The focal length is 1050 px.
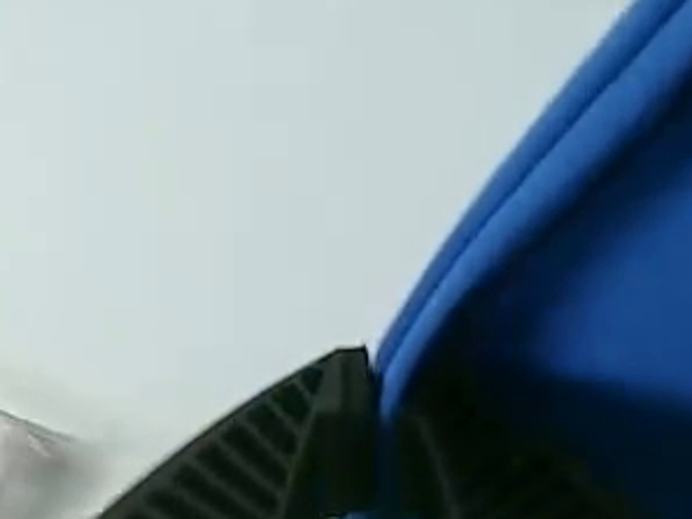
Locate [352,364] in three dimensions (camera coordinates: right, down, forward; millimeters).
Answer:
(1, 13, 129)

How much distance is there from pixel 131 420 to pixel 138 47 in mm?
225

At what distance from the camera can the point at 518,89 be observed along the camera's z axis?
0.43 metres

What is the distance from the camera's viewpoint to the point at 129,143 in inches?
17.39

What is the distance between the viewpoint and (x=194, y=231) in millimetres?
476

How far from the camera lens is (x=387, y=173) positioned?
1.515 ft

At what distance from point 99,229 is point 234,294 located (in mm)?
71

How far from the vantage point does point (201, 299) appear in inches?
19.92

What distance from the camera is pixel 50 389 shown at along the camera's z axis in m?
0.54

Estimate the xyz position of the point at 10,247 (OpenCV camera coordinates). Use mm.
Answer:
(-146, -6, 476)

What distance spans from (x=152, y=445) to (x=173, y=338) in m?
0.08

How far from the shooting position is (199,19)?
15.85 inches

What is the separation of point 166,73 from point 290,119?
0.05 metres

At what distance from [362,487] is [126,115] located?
1.084 feet

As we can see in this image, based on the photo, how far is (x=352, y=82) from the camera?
1.395ft

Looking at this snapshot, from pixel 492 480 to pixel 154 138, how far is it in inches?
13.95

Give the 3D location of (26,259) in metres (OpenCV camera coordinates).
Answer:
(-0.141, -0.001, 0.482)

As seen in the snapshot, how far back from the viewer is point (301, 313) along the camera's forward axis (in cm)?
51.6
